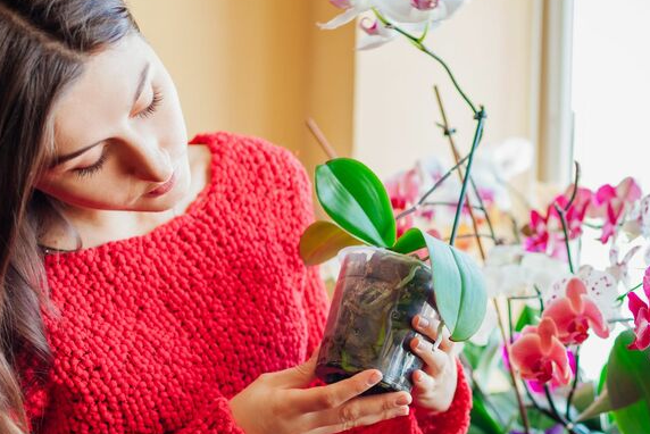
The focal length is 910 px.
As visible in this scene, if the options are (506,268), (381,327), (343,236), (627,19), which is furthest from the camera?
(627,19)

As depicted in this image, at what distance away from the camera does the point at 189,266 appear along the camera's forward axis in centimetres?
99

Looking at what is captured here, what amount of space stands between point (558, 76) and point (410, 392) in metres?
1.00

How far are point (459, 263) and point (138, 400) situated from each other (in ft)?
1.26

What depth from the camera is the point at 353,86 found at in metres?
1.60

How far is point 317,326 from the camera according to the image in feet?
3.53

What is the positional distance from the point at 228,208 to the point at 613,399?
1.51 ft

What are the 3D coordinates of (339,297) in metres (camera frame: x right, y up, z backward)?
(0.01, -0.07, -0.80)

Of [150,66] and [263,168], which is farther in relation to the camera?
[263,168]

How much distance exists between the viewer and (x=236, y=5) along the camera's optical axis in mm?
1647

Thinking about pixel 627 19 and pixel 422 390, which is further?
pixel 627 19

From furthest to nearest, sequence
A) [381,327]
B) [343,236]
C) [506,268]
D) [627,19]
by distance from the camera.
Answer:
[627,19]
[506,268]
[343,236]
[381,327]

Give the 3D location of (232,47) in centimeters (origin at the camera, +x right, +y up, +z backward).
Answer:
(-16, 30, -165)

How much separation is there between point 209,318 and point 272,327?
69 millimetres

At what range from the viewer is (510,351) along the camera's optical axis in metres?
0.90

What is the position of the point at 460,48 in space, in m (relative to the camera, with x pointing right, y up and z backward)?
(0.25, 0.31, -1.66)

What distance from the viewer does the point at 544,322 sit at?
2.90 ft

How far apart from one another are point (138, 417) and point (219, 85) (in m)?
0.82

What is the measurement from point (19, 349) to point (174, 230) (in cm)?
20

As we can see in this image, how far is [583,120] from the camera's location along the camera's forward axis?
1.63 metres

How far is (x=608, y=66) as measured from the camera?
1572 mm

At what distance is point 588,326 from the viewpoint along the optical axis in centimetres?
88

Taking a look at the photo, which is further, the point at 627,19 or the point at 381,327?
the point at 627,19
